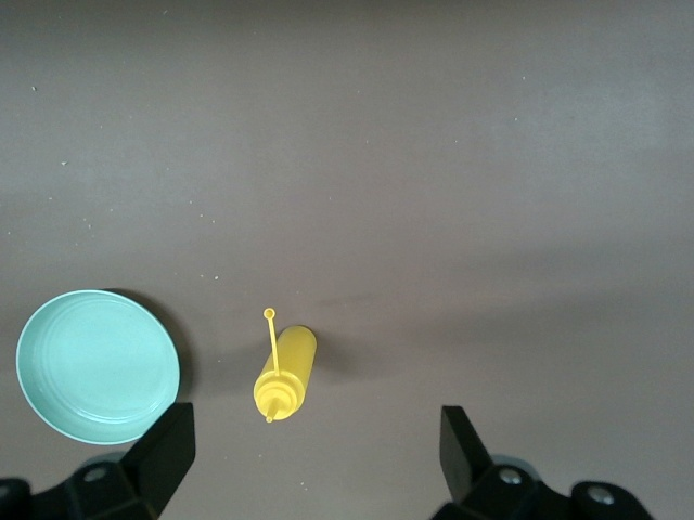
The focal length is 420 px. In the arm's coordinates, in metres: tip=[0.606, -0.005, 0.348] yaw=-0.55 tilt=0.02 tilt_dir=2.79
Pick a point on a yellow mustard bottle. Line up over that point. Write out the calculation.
Yellow mustard bottle: pixel (283, 374)
Spot straight below the gripper: (344, 276)
Gap right in the picture ~ -0.054 m
Gap up in the picture ~ -0.069 m
Picture right, in the arm's axes = (cos(yaw), sin(yaw)) = (cos(-0.55), sin(-0.55)) = (0.853, -0.523)
Picture up, in the arm's axes = (-sin(yaw), cos(yaw)) = (0.523, 0.853)
Move = gap right * picture right + gap up * picture up = -0.054 * (0.853, -0.523) + (-0.069) * (0.523, 0.853) = (-0.082, -0.031) m
Goal = tip + move = (0.606, -0.005) + (-0.082, -0.031) = (0.524, -0.036) m
Distance to move = sqrt((-0.082)**2 + (-0.031)**2) = 0.088 m
Lined up before moving (within 0.02 m)? 0.088 >= 0.02, so no
